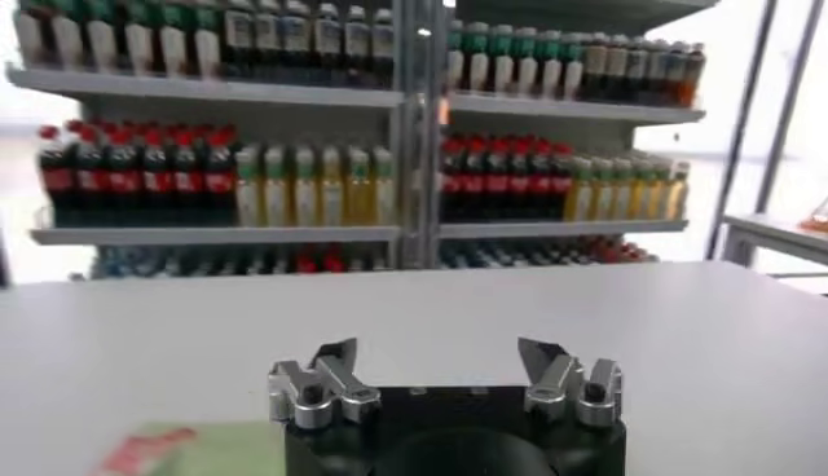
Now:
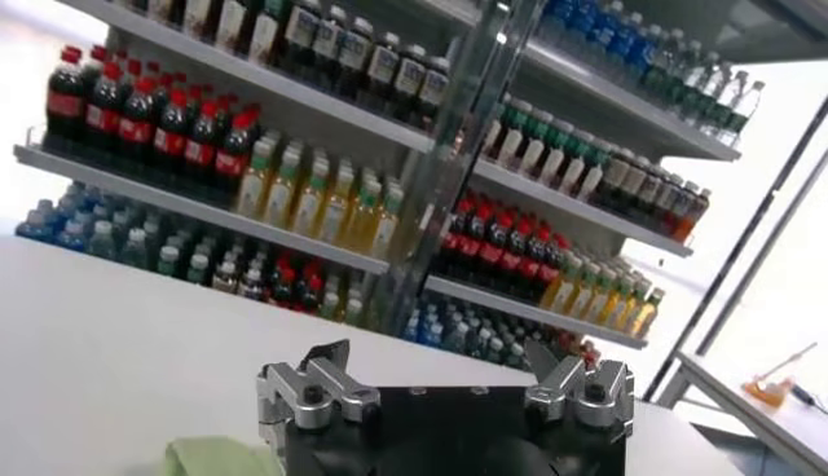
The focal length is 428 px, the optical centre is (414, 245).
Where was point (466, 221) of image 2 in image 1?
[462, 161]
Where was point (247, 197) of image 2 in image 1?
[246, 208]
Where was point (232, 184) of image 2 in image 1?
[228, 200]
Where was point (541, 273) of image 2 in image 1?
[553, 186]
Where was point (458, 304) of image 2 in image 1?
[486, 247]
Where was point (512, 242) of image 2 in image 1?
[515, 166]
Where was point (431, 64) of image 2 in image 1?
[373, 19]
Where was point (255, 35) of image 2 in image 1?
[200, 53]
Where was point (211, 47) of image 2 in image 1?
[165, 79]
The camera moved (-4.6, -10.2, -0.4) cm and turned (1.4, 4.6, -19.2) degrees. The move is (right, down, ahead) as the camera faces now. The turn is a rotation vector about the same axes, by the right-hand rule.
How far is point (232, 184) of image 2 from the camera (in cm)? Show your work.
Match in image 1: (228, 200)
Lens distortion: small
Corrected for the turn = (228, 200) rotated by (-1.4, -4.6, 19.2) degrees = (212, 143)
Disparity in y = 143 - 184 = -41 px
Pixels from centre = 143 - 245 = -102 px
Depth = (focal length * move down - pixels from centre * move ahead) / disparity = (428 * (-10.2) - (-102) * (-0.4)) / (-41) = (-4365.6 - 40.8) / (-41) = -4406.4 / (-41) = 107.5 cm
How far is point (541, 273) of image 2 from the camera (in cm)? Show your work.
Match in image 1: (553, 186)
Lens distortion: small
Corrected for the turn = (553, 186) rotated by (-1.4, -4.6, 19.2) degrees = (526, 240)
Disparity in y = 240 - 273 = -33 px
Pixels from centre = 240 - 245 = -5 px
Depth = (focal length * move down - pixels from centre * move ahead) / disparity = (428 * (-10.2) - (-5) * (-0.4)) / (-33) = (-4365.6 - 2) / (-33) = -4367.6 / (-33) = 132.4 cm
